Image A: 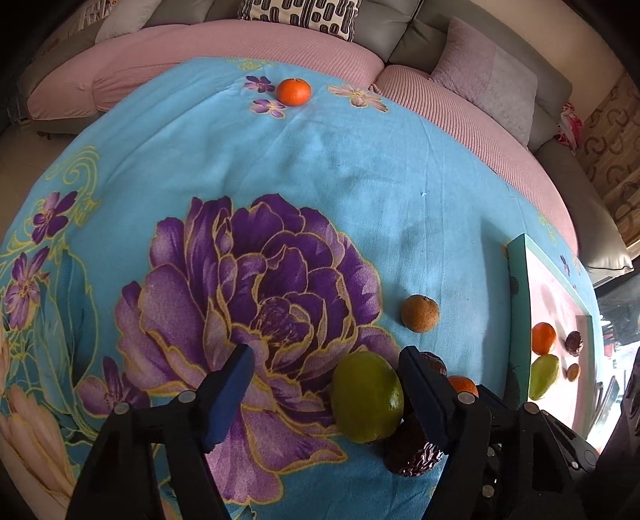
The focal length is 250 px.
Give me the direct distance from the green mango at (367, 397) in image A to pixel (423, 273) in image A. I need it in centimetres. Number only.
11.2
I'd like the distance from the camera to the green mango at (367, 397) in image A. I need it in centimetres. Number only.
10.9
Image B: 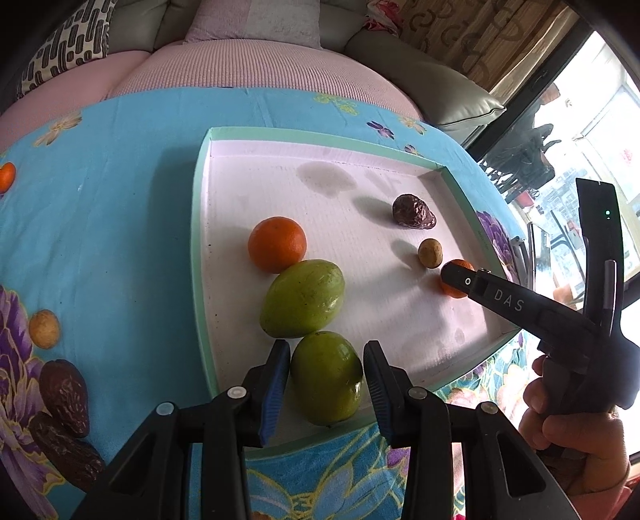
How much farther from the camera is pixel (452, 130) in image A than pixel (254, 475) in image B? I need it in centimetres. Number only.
26.2
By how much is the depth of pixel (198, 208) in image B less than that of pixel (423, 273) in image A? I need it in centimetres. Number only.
5.0
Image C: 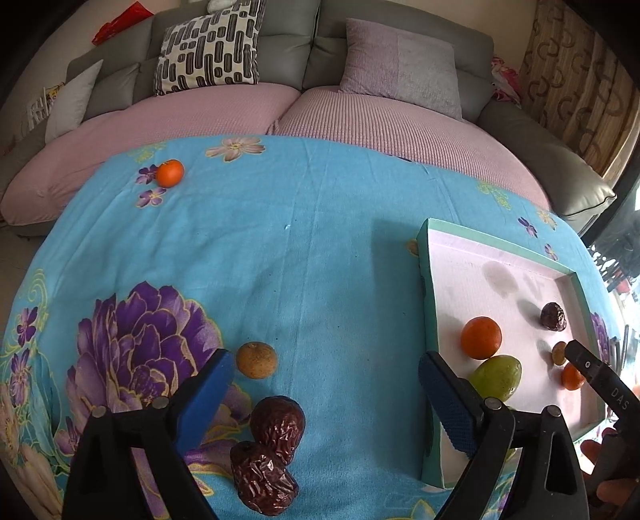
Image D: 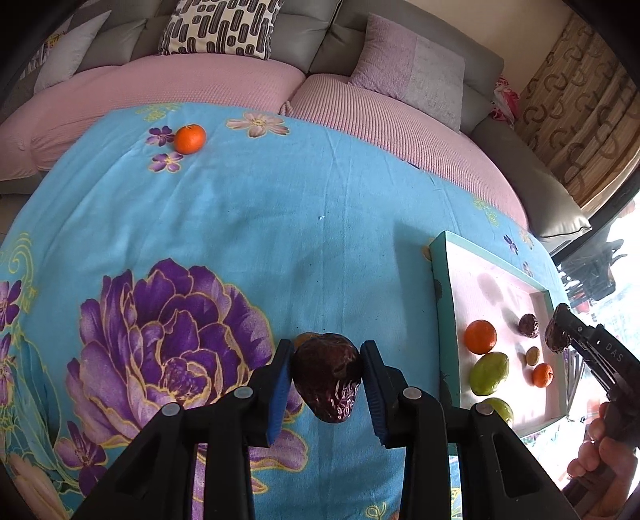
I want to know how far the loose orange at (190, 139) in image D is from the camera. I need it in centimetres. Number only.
21.1
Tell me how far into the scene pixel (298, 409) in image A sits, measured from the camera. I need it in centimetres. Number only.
12.1
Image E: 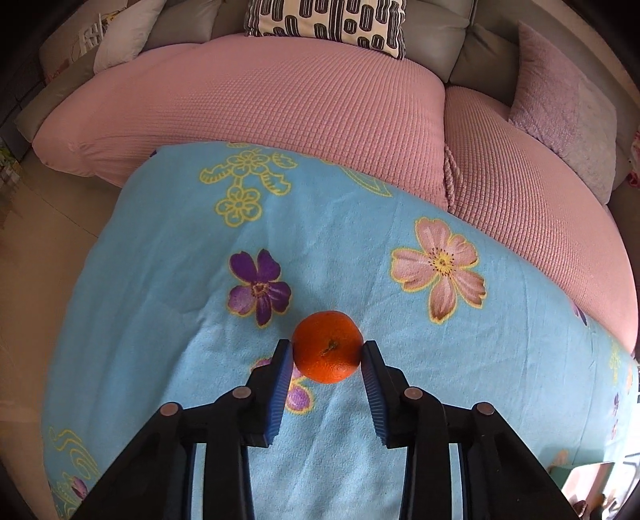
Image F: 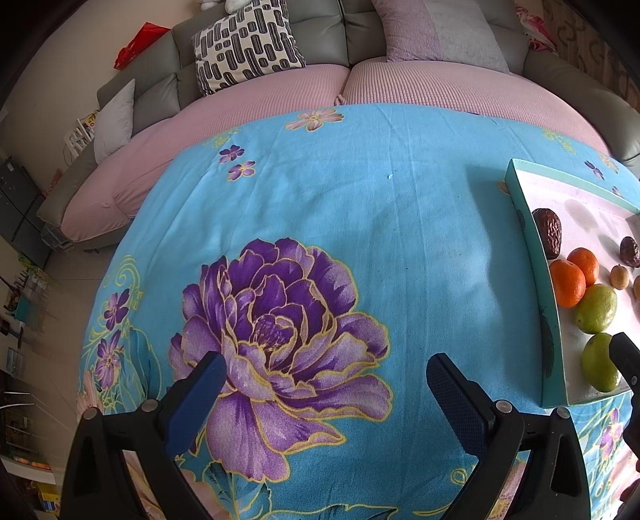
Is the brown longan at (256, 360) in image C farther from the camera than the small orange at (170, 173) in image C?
No.
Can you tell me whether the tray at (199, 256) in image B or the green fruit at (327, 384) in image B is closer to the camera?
green fruit
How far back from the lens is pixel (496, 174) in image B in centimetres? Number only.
109.8
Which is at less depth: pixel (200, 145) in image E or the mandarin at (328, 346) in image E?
mandarin at (328, 346) in image E
